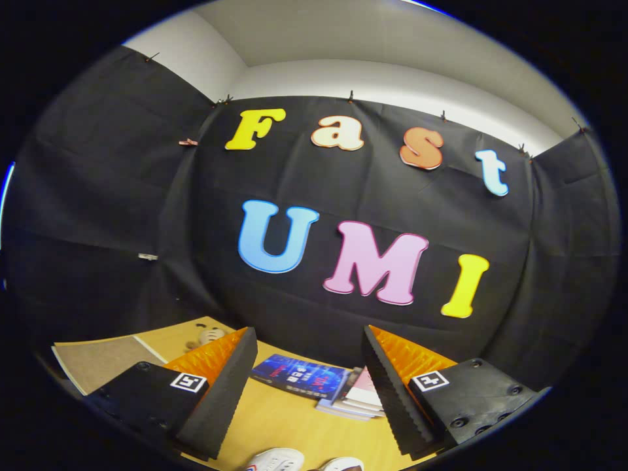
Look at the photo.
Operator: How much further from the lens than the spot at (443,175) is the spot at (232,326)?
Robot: 0.140 metres
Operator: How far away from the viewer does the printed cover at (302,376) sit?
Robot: 0.503 metres
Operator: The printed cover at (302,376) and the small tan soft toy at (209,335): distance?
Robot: 0.359 metres
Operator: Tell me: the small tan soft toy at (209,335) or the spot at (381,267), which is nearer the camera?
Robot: the small tan soft toy at (209,335)
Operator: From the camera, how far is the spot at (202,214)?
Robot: 1.043 metres
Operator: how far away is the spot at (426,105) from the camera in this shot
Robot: 0.890 metres
